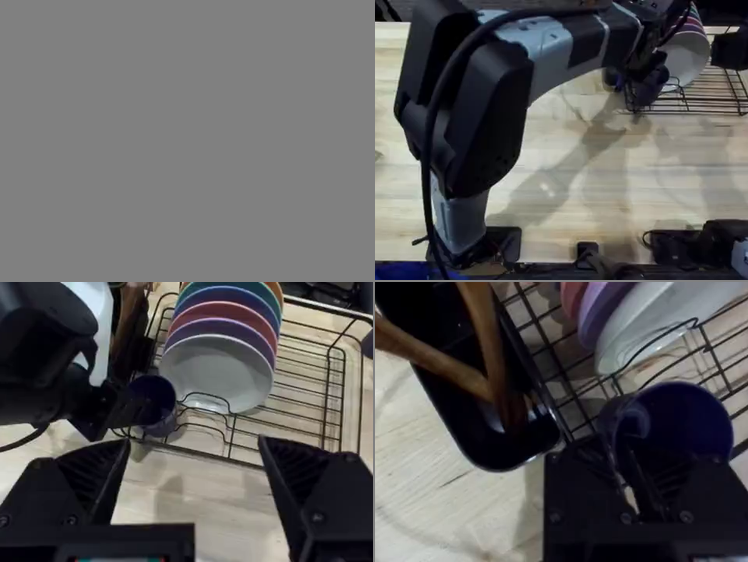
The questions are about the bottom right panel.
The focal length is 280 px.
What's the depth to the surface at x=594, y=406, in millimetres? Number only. 297
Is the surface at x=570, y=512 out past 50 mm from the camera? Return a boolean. True
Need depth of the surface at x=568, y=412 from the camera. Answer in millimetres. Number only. 291
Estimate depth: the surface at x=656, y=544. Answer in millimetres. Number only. 93
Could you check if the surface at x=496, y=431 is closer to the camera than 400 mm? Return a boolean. True
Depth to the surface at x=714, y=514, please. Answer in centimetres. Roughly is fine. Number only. 12
